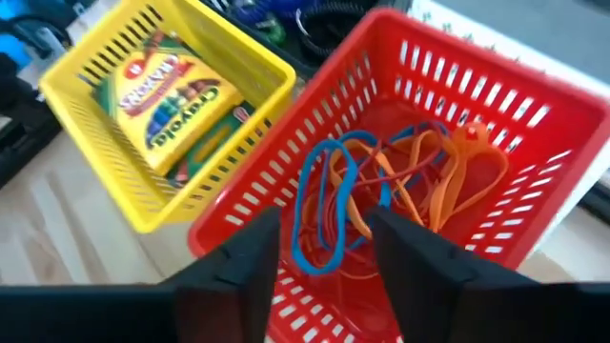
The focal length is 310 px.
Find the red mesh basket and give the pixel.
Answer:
[533,124]

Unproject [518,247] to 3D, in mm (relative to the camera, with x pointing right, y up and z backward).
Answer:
(76, -27, -109)

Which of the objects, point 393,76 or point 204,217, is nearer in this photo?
point 204,217

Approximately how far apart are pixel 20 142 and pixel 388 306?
0.566 m

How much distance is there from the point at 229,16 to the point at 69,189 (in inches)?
14.43

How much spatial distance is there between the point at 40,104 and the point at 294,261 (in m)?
0.486

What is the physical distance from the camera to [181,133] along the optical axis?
0.186 m

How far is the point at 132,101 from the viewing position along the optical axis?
206 millimetres

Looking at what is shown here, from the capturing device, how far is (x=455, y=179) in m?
0.163

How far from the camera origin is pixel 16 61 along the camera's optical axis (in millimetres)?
419

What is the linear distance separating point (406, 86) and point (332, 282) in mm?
120

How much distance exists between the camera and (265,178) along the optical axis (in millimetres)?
169

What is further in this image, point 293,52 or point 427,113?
point 293,52

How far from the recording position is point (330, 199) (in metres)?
0.169

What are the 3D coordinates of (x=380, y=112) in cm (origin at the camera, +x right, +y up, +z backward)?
(4.8, 3.6, -19.5)

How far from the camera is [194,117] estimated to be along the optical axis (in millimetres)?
189

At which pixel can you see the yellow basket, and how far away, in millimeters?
(254, 57), 174 millimeters

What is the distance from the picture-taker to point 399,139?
180 mm

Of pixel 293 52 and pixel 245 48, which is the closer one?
pixel 245 48
